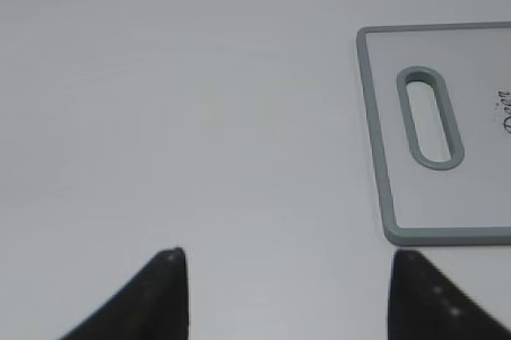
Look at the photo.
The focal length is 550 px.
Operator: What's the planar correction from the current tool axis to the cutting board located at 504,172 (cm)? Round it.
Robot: right: 16 centimeters, down: 9 centimeters
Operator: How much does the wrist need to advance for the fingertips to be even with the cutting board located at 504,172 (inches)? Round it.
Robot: approx. 11 inches
